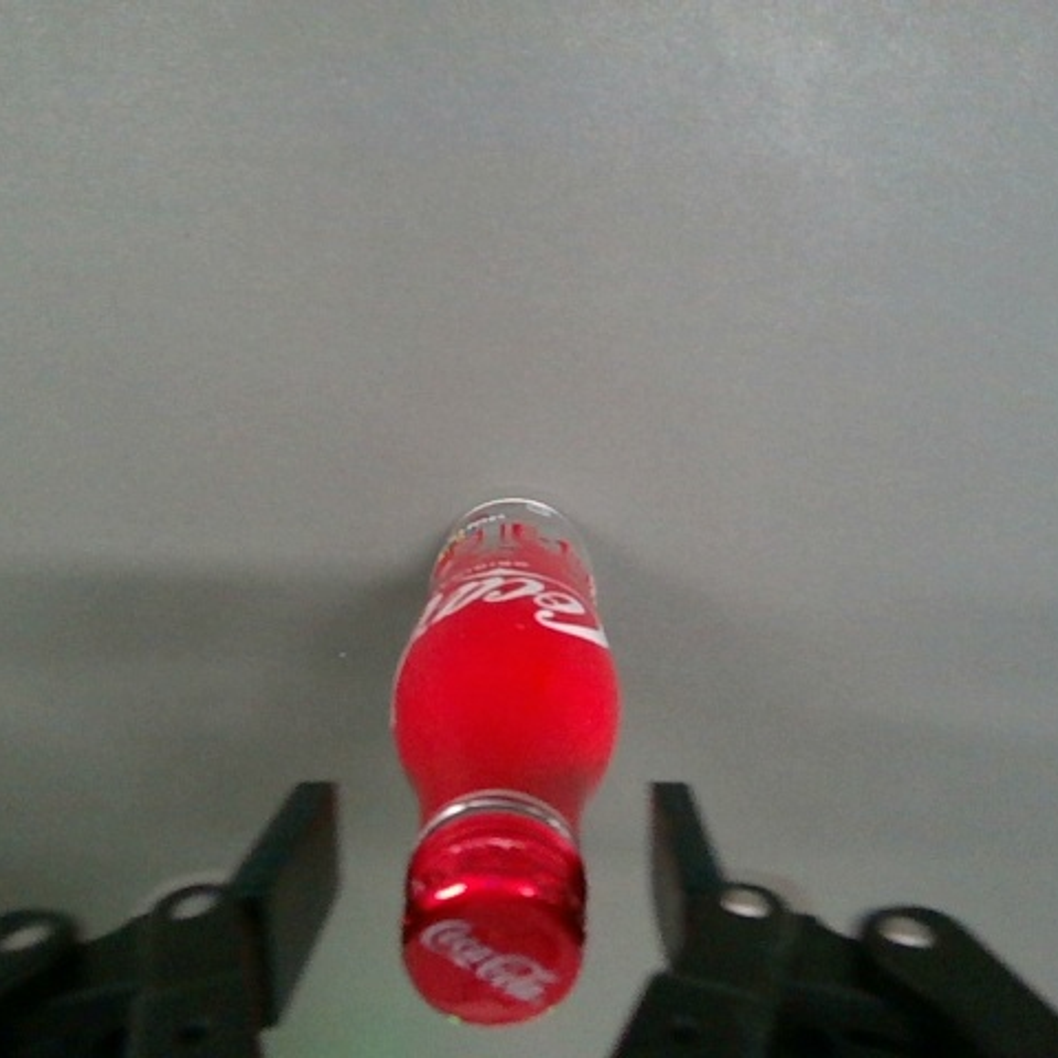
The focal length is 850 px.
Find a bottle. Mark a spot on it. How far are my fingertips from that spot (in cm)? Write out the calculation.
Where the fingertips would meet: pixel (481, 821), depth ≈ 15.5 cm
Bottle: pixel (508, 682), depth ≈ 16.7 cm
Ahead = object depth - fingertip depth = 16.7 - 15.5 = 1.2 cm
Right of the fingertips ≈ 0.4 cm
Down from the fingertips ≈ -2.3 cm
Straight-line distance = sqrt(ahead^2 + right^2 + down^2) = sqrt(1.2^2 + 0.4^2 + (-2.3)^2) = 2.6 cm
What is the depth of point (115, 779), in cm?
31.4
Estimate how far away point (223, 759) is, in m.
0.313
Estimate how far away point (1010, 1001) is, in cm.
8.5
